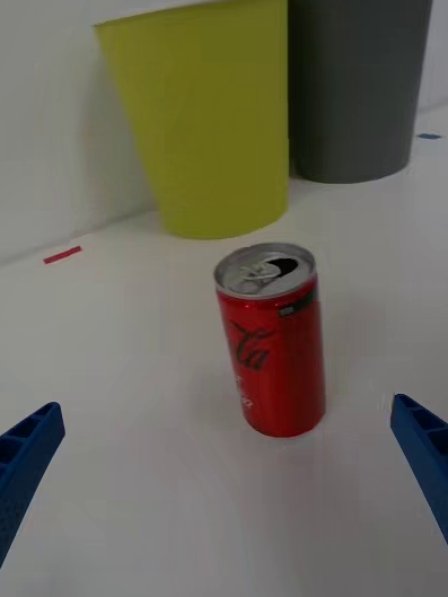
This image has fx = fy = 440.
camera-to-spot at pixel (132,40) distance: 37.6 centimeters
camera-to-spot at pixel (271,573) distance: 19.5 centimeters
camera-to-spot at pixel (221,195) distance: 46.6 centimeters
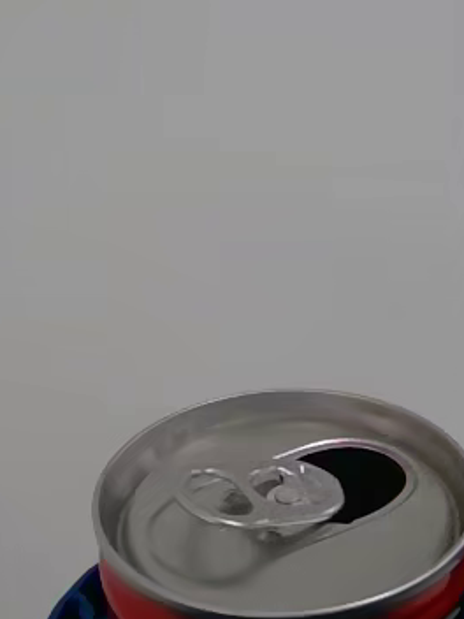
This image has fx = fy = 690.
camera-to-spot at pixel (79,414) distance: 23.0 centimeters
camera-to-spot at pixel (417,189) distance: 37.5 centimeters
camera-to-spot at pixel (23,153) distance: 20.9 centimeters
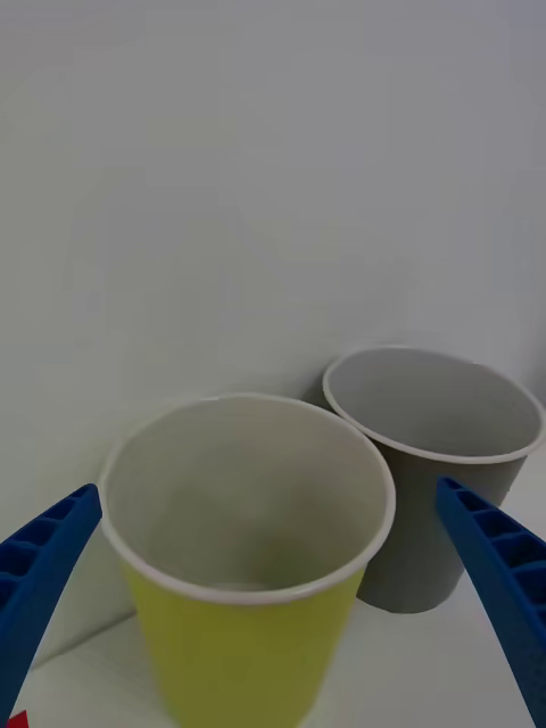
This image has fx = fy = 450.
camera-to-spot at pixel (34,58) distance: 24.3 centimeters
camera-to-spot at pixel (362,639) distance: 44.4 centimeters
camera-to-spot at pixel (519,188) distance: 56.5 centimeters
